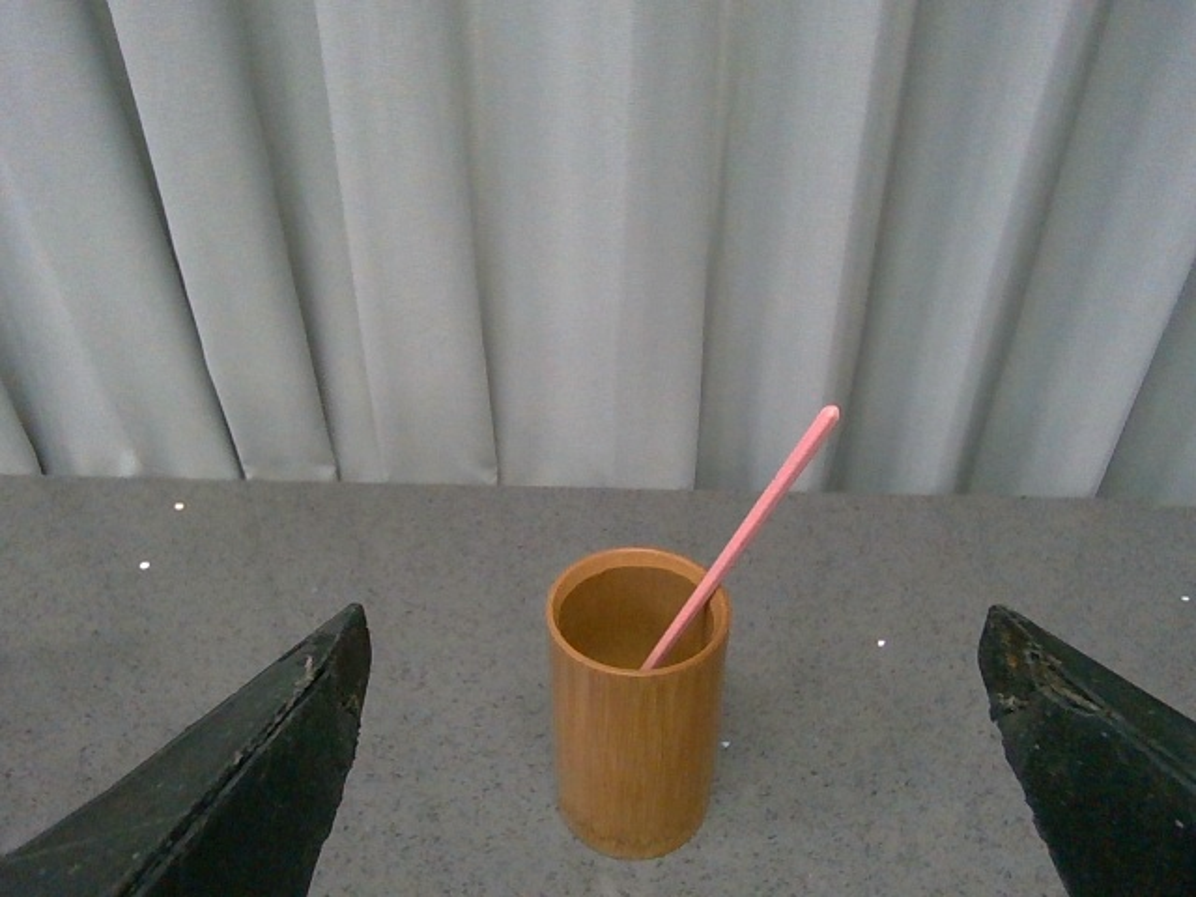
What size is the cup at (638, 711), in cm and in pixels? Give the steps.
Physical size ≈ 14.7 cm
Endpoints: (638, 548), (638, 856)
Apparent size = 856 - 548 = 308 px
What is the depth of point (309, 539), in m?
0.576
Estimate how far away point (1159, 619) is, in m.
0.502
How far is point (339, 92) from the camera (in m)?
0.474
